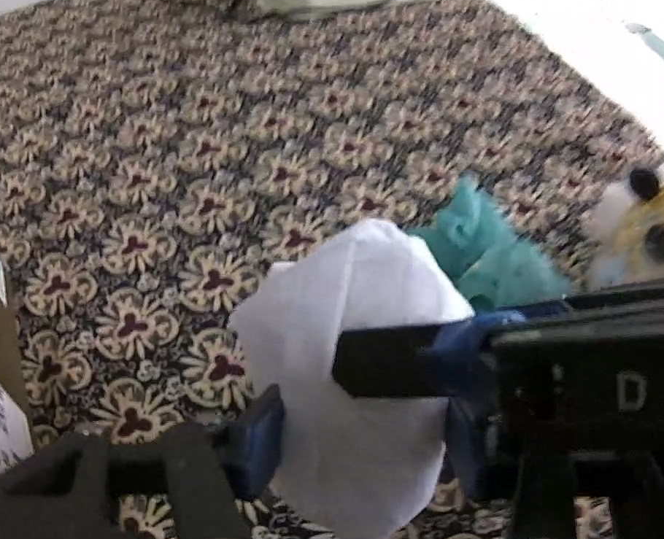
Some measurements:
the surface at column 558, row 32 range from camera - 71 cm
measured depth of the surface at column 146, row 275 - 27 cm
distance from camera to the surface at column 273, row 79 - 38 cm
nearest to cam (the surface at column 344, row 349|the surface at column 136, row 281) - The surface at column 344, row 349
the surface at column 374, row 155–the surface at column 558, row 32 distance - 56 cm
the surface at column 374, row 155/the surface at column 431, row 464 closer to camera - The surface at column 431, row 464
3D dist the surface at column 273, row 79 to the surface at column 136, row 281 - 19 cm
